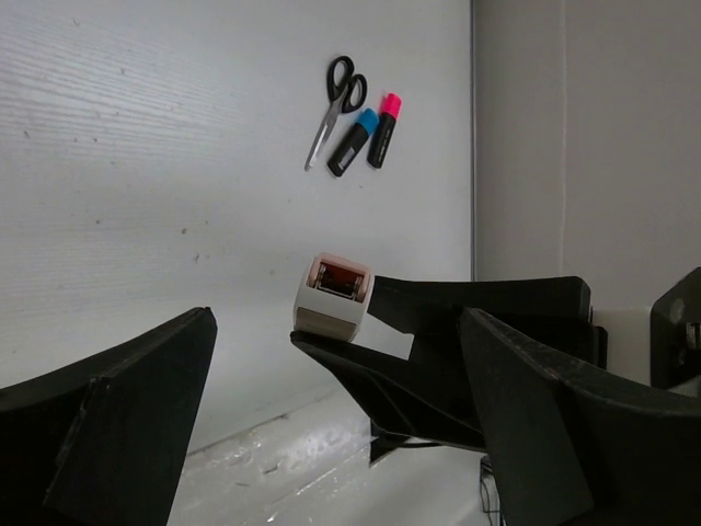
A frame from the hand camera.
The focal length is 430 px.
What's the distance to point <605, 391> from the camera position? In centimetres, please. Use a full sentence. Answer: From where the picture was taken, point <605, 391> is about 7.5 centimeters away.
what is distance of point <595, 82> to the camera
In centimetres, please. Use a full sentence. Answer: Seen from the camera, point <595, 82> lies at a depth of 70.7 centimeters.
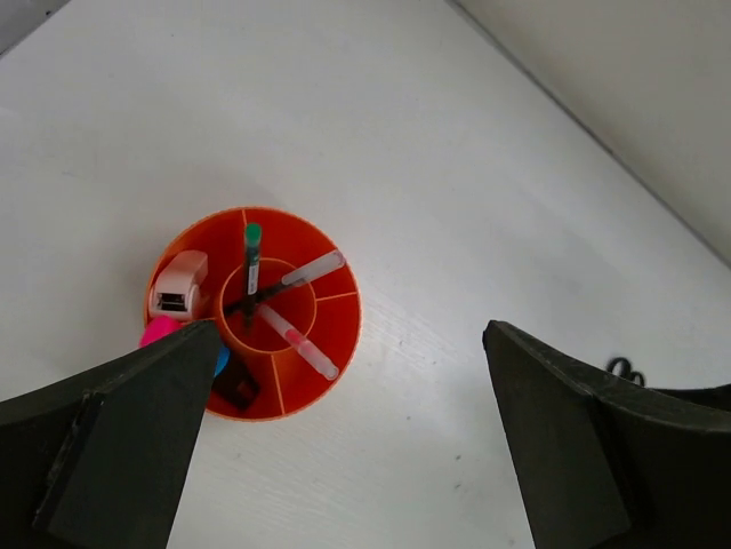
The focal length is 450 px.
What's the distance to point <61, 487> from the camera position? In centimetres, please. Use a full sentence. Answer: From where the picture was taken, point <61, 487> is about 7.5 centimeters away.
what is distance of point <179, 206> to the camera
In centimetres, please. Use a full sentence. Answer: Seen from the camera, point <179, 206> lies at a depth of 38.6 centimeters.
